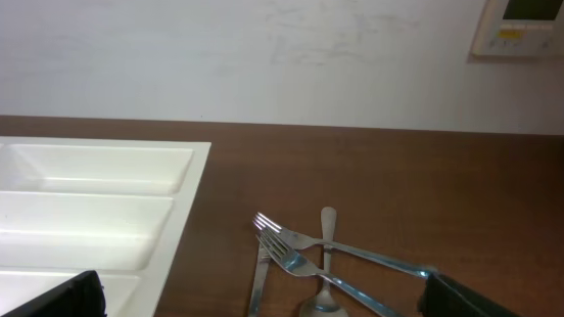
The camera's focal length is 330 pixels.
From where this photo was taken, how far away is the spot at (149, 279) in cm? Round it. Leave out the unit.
24
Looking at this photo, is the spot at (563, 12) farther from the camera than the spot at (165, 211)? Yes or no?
yes
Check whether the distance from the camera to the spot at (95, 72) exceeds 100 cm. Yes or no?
no
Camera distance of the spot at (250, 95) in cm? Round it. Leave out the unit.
58
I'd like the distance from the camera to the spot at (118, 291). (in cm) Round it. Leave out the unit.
24
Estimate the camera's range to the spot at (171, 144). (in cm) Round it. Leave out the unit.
42
